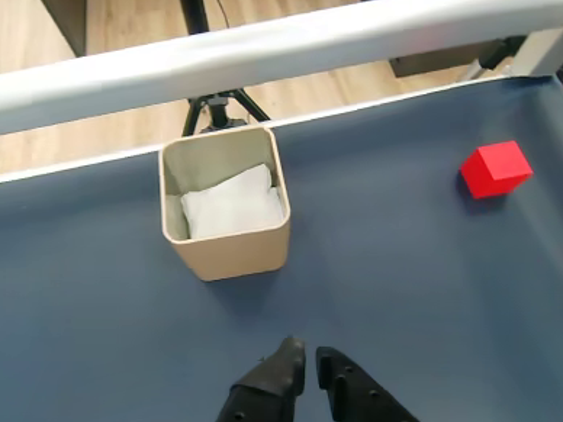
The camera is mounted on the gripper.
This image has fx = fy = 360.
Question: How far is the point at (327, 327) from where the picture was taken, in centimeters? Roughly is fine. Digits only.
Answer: 25

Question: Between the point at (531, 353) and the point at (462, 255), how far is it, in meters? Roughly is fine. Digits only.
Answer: 0.08

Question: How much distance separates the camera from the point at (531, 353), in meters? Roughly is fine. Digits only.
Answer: 0.24

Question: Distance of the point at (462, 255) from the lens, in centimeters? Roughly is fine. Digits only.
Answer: 27

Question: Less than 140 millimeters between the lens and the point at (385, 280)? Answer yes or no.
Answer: no

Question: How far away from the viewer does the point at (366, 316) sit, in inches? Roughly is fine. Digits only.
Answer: 10

